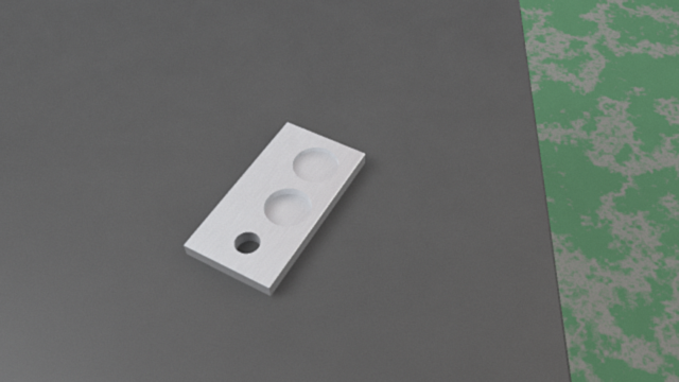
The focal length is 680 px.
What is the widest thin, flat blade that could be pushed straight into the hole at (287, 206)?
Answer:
roughly 3.7cm
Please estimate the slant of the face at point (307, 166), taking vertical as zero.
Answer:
roughly 90°
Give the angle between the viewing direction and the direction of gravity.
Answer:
roughly 39°
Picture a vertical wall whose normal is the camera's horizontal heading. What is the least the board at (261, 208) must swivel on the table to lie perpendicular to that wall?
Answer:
roughly 30°
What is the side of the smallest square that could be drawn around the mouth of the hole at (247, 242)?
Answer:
roughly 2.0cm
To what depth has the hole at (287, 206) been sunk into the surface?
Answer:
roughly 0.8cm
